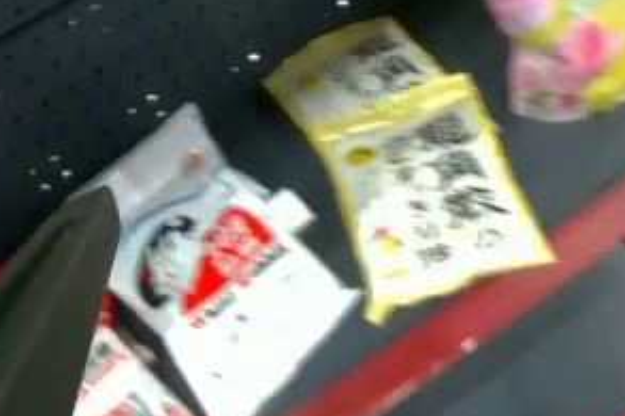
**After a quarter turn to the left, which edge would the flat yellow sachet seen at (x=438, y=190) be closer to, the top or bottom?**
top

**For someone standing behind the camera and looking the same way, is the flat yellow sachet seen at (x=438, y=190) to their right or left?**
right

